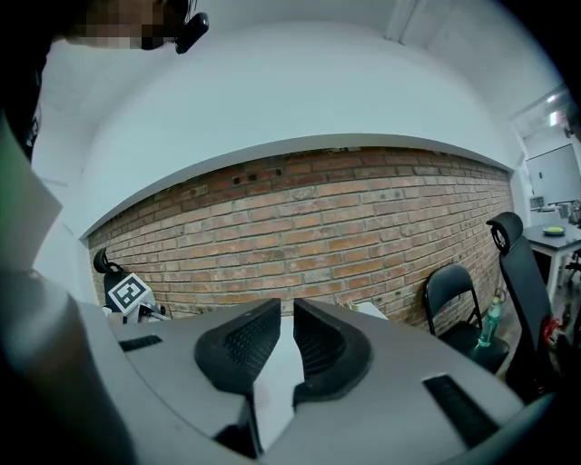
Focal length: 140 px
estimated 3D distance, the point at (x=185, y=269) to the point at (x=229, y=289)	27 centimeters
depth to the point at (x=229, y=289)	58 centimeters
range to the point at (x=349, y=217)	56 centimeters
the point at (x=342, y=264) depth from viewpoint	55 centimeters
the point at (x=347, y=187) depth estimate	56 centimeters
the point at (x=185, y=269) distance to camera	59 centimeters
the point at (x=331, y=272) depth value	55 centimeters
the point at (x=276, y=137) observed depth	44 centimeters
